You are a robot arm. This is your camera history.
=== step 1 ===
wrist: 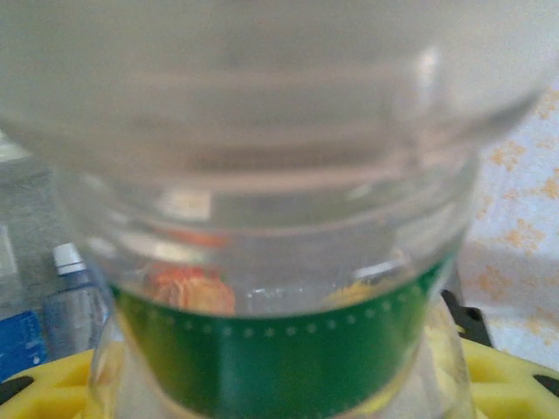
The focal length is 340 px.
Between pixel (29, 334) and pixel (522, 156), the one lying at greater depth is pixel (522, 156).
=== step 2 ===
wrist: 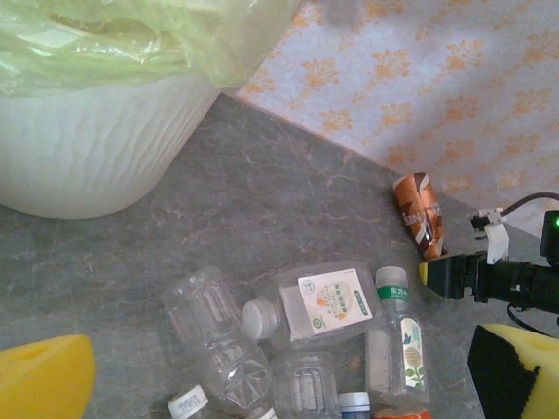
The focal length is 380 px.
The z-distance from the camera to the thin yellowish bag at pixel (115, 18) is 16.4 cm.
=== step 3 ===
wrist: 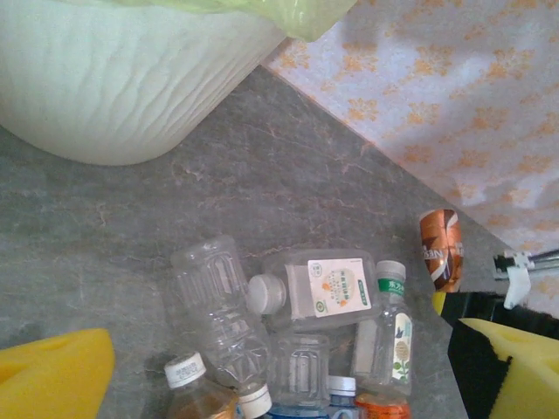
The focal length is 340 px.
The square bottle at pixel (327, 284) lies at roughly 37.8 cm from the camera.
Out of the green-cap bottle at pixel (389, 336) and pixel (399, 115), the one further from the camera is pixel (399, 115).
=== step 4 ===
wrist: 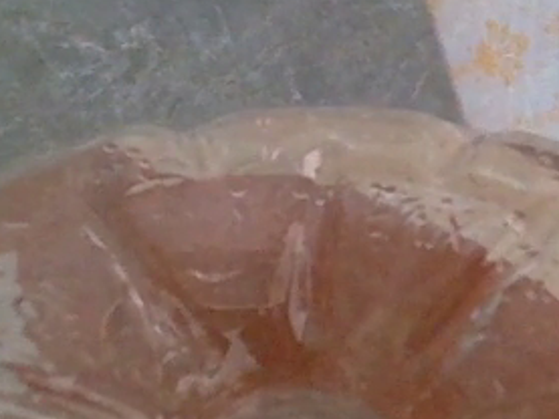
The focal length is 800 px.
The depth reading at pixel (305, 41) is 53.6 cm.
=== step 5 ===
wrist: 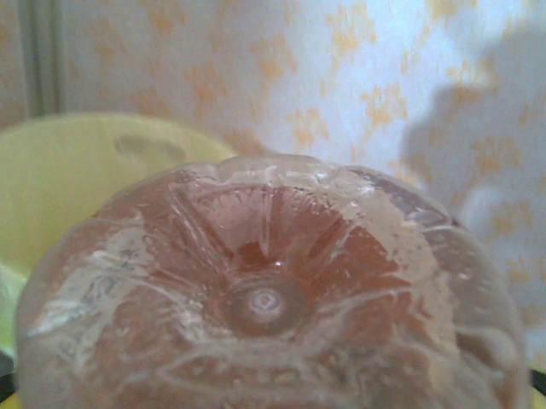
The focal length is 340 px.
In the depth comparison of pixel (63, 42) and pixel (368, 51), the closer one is pixel (368, 51).
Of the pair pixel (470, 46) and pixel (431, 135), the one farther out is pixel (431, 135).
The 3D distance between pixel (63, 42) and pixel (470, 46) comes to 49.7 cm.
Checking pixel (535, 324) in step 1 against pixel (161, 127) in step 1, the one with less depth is pixel (161, 127) in step 1.
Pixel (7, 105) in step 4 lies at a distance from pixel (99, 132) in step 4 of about 4.8 cm.
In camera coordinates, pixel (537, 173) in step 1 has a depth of 54.4 cm.
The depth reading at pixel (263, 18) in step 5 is 37.5 cm.
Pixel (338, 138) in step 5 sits 42.8 cm from the camera.
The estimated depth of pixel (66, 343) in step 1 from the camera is 20.2 cm.
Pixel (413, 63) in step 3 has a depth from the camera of 46.4 cm.
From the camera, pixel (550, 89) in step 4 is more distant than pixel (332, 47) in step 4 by 11.5 cm.
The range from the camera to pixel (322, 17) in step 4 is 56.0 cm.
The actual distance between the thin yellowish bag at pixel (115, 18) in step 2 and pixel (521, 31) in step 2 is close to 49.8 cm.
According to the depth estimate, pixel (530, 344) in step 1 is 54.6 cm from the camera.
